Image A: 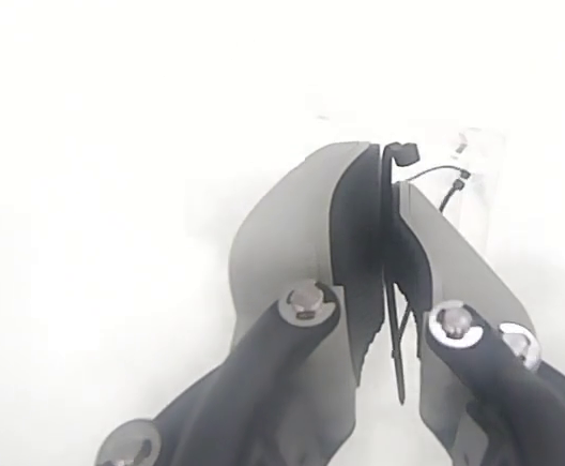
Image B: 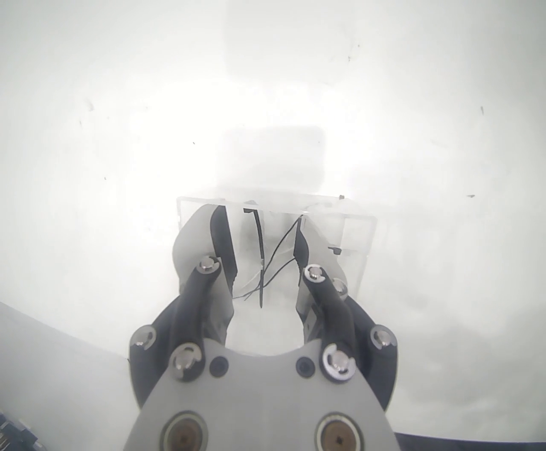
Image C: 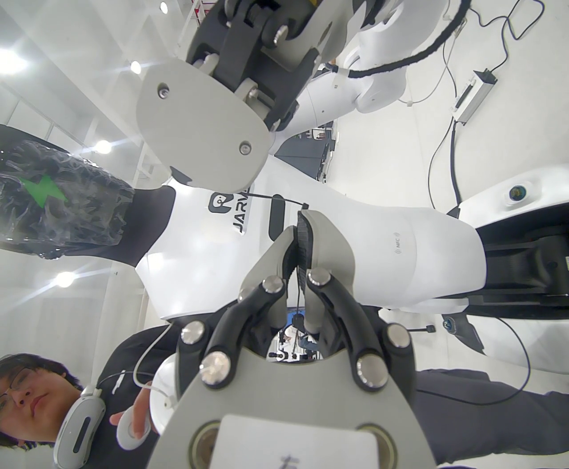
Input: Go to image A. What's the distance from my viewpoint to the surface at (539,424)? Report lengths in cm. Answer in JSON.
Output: {"estimate_cm": 6.9}
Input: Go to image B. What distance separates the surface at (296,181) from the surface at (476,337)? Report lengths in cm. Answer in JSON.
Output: {"estimate_cm": 17.5}
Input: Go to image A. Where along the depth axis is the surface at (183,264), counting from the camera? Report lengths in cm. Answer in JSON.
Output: {"estimate_cm": 26.7}
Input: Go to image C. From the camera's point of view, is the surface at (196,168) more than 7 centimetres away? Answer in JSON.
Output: {"estimate": true}
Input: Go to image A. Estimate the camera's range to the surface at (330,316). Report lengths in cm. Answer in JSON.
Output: {"estimate_cm": 9.2}
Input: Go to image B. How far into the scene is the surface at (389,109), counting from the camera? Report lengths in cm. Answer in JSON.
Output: {"estimate_cm": 10.8}
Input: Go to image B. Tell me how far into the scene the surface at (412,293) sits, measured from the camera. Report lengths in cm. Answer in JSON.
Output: {"estimate_cm": 13.5}
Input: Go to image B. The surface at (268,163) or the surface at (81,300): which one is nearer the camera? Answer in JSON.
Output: {"estimate": "surface at (268,163)"}
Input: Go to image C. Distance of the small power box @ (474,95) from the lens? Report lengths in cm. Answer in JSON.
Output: {"estimate_cm": 112.4}
